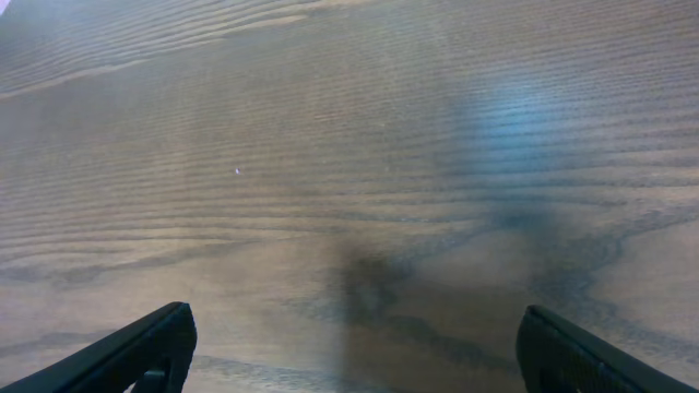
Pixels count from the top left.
camera-to-spot at (638, 221) distance: 154 mm
the spot at (592, 269)–the spot at (323, 187) distance: 139 mm
the spot at (534, 88) depth from viewpoint: 194 mm
distance camera to the spot at (94, 142): 296 mm
estimated depth of the spot at (566, 296): 151 mm
the spot at (592, 269) or the spot at (323, 187) farther away: the spot at (323, 187)
the spot at (98, 57) camera depth: 352 mm
measured distance the spot at (534, 88) to the spot at (94, 142): 334 mm
